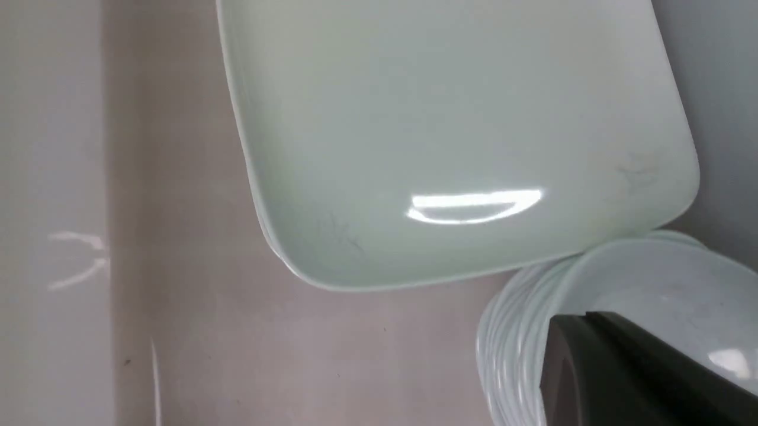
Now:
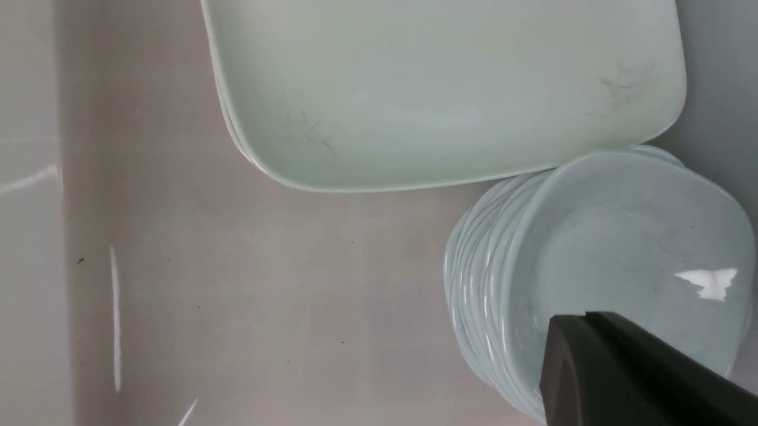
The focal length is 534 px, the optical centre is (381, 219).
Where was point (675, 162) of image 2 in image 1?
[696, 244]
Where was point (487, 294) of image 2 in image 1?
[522, 384]
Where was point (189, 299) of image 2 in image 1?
[228, 396]
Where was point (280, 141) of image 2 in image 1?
[315, 242]
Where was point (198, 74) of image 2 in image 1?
[235, 179]
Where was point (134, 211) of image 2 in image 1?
[176, 311]
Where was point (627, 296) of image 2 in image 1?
hidden
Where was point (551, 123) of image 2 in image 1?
[571, 210]
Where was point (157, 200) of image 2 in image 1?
[197, 300]
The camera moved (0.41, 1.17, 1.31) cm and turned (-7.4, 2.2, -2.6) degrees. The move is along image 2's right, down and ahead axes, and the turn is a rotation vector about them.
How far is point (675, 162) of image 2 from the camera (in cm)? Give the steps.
Match in image 1: (696, 244)
Lens distortion: small
Without the rotation = (696, 244) rotated by (7.4, -2.2, 2.6) degrees = (669, 189)
Parallax in y = 189 - 162 = 27 px
Pixels from centre = 189 - 219 = -30 px
Depth = (focal length * move down - pixels from centre * move ahead) / parallax = (534 * 1.17 - (-30) * 1.31) / 27 = (624.78 - (-39.3)) / 27 = 664.08 / 27 = 24.6 cm
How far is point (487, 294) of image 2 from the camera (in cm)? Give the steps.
Match in image 1: (522, 384)
Lens distortion: small
Without the rotation = (522, 384) rotated by (7.4, -2.2, 2.6) degrees = (490, 315)
Parallax in y = 315 - 294 = 21 px
Pixels from centre = 315 - 219 = 96 px
Depth = (focal length * move down - pixels from centre * move ahead) / parallax = (534 * 1.17 - 96 * 1.31) / 21 = (624.78 - 125.76) / 21 = 499.02 / 21 = 23.8 cm
